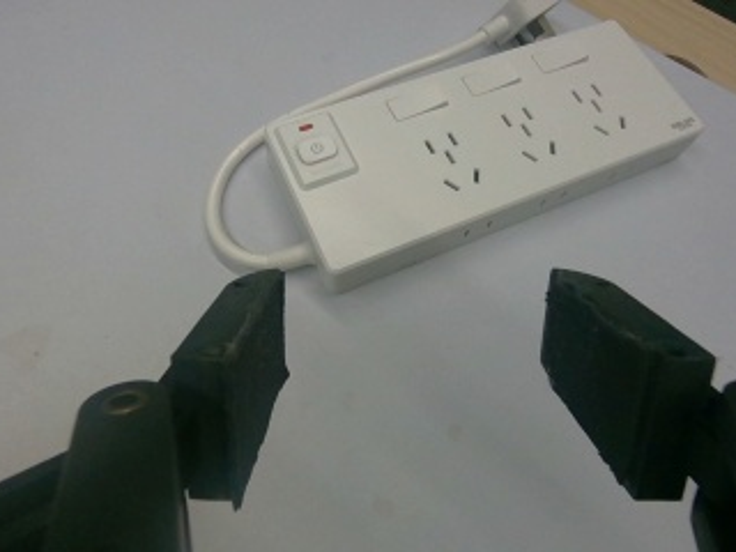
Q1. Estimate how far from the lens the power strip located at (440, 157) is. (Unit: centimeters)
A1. 23.9 centimeters

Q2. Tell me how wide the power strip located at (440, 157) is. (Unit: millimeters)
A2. 88 millimeters

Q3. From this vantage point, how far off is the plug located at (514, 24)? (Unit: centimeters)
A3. 27.9 centimeters

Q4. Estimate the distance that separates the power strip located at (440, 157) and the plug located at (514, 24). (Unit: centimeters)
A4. 10.5 centimeters

